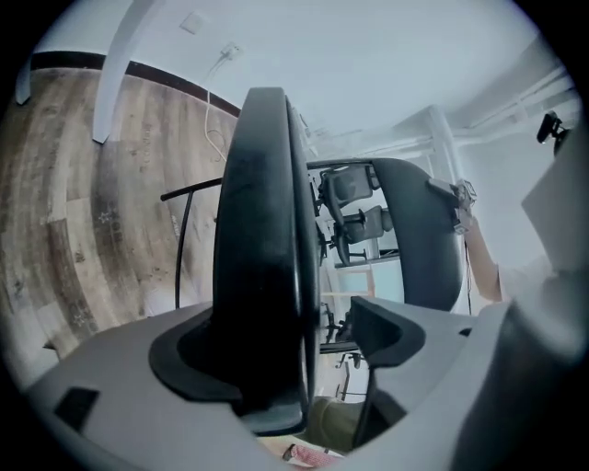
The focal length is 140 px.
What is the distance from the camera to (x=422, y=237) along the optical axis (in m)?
0.248

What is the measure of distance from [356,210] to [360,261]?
1057mm

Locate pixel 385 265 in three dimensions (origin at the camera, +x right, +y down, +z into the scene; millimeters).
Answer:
(1757, 636, 2365)

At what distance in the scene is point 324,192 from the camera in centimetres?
126.1

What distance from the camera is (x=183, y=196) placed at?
51.9 cm

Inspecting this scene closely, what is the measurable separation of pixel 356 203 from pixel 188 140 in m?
2.186

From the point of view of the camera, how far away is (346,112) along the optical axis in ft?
3.787

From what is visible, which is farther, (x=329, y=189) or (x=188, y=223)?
(x=329, y=189)

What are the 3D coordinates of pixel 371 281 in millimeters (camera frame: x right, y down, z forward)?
(1031, 663, 1658)

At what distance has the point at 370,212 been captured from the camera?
1.784m

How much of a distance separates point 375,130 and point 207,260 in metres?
2.528

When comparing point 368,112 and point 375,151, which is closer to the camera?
point 368,112

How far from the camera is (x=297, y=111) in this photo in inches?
39.44

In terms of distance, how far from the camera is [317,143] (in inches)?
39.65

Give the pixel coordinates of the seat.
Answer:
(261, 247)

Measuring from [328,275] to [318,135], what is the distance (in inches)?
85.55

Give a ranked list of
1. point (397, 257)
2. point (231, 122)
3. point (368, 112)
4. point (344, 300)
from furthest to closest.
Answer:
point (344, 300)
point (397, 257)
point (368, 112)
point (231, 122)

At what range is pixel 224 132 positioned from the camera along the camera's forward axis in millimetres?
780
